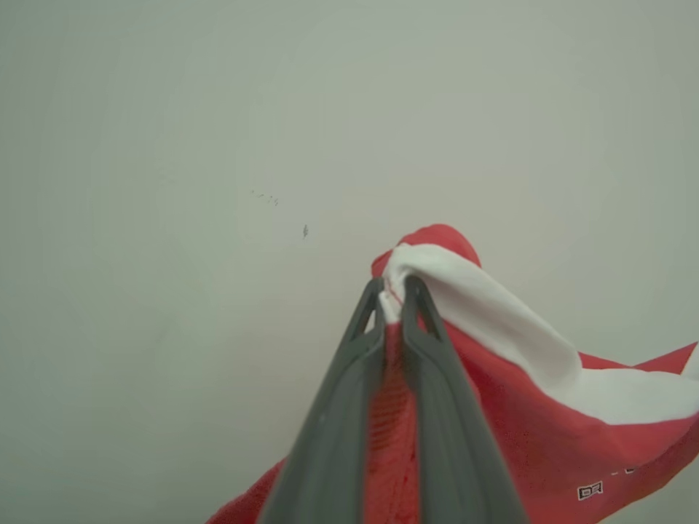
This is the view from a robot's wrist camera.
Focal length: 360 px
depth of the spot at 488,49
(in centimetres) 28 centimetres
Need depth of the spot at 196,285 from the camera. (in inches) 11 inches
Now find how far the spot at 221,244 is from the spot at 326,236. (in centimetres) 8 centimetres
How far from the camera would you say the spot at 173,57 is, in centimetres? 24 centimetres
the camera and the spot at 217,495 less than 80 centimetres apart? yes
